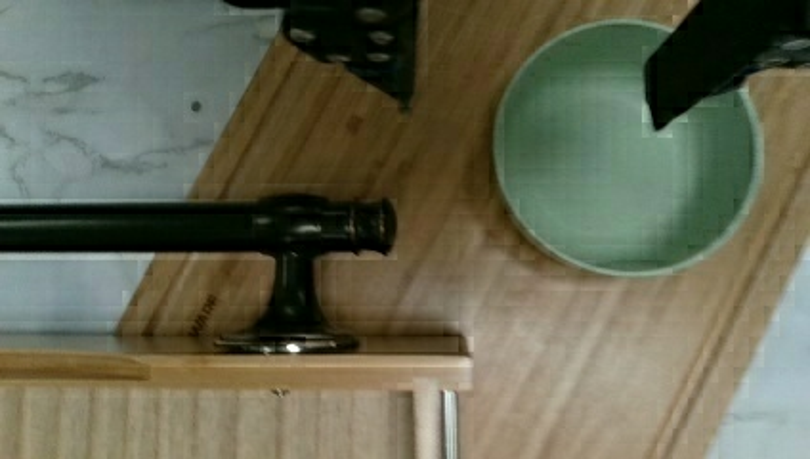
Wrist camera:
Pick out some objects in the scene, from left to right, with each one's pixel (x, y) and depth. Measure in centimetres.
wooden cutting board: [570, 362], 30.2 cm
green bowl: [581, 165], 31.1 cm

